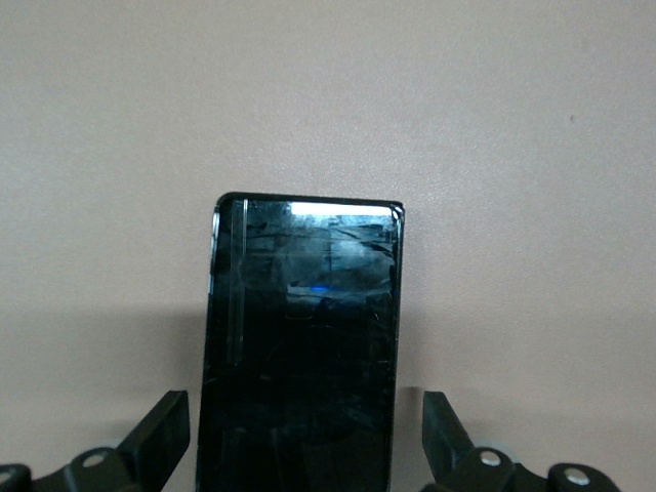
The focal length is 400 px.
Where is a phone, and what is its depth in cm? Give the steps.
Pixel: (302, 308)
Edge pixels: (206, 341), (396, 352)
Size in pixels = √((396 - 206)² + (352 - 341)²) = 190 px
Physical size ≈ 6.7 cm
Depth = focal length · physical size / size in pixels = 400 · 6.7 / 190 = 14.1 cm
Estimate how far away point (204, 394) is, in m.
0.138
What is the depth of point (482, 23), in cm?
15.7
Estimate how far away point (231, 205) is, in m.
0.141
